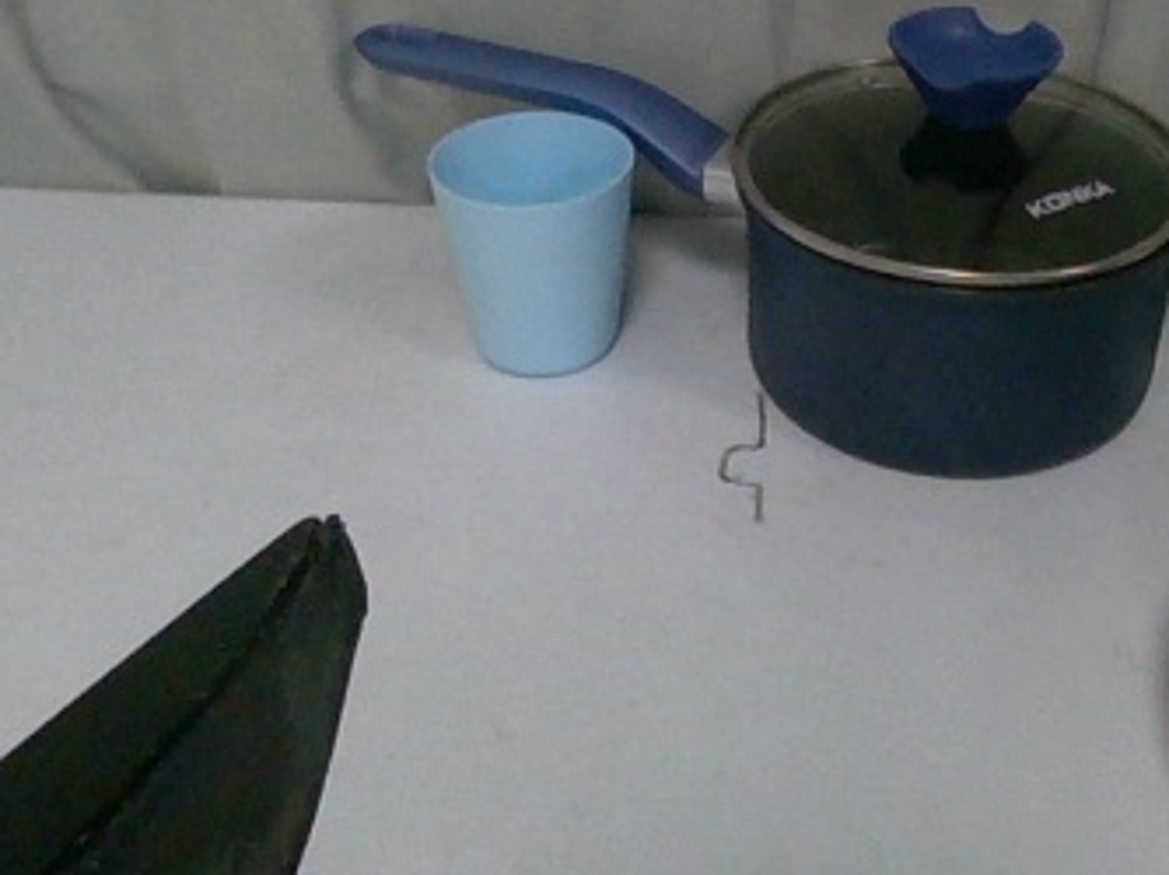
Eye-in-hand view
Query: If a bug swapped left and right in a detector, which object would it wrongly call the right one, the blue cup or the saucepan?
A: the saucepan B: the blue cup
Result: B
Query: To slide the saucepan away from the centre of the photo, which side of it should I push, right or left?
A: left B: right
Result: A
